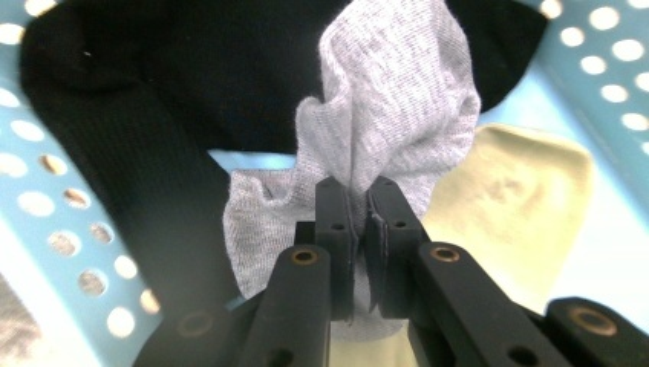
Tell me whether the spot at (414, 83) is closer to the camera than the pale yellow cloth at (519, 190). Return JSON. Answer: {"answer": true}
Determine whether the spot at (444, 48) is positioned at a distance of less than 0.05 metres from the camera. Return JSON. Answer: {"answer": false}
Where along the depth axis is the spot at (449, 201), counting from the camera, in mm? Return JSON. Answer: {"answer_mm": 159}
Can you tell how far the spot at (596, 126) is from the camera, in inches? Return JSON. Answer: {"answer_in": 6.1}
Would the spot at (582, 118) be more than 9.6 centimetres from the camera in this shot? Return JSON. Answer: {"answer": true}
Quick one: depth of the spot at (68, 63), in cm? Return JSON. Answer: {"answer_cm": 12.6}
